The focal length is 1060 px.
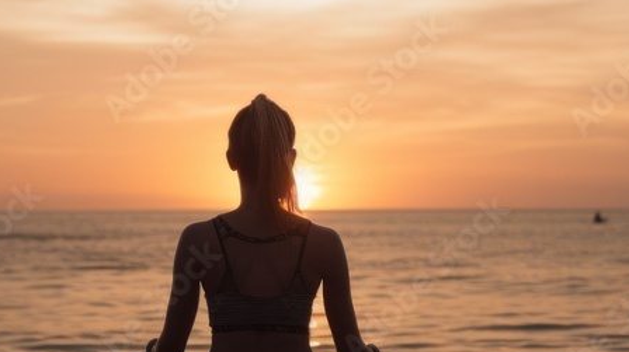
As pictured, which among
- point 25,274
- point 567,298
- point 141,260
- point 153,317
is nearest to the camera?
point 153,317

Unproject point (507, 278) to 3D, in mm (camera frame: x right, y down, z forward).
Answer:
(5516, 2950, 30377)

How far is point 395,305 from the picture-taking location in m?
22.0

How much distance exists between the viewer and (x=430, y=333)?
15859 mm

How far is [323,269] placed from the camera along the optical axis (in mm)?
5775

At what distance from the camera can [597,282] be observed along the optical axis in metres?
29.2

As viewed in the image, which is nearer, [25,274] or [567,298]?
[567,298]

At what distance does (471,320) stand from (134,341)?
19.5ft

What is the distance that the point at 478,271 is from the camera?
34730 mm

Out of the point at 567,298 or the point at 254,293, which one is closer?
the point at 254,293

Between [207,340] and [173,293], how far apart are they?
1007cm

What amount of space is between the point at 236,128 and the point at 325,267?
0.90m

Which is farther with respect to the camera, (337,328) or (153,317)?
(153,317)

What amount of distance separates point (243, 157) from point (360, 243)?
233ft

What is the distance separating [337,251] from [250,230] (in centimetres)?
50

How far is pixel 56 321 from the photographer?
17589mm

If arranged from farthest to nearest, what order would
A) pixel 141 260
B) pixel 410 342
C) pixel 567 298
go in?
pixel 141 260 → pixel 567 298 → pixel 410 342

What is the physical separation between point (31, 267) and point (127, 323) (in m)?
20.7

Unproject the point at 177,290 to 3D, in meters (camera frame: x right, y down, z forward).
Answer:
(-0.75, 0.63, 5.69)

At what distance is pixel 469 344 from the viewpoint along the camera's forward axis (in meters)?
14.4

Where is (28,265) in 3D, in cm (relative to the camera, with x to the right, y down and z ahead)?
(-1048, 329, 3819)

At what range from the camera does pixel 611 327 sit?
658 inches

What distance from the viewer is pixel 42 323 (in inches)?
679
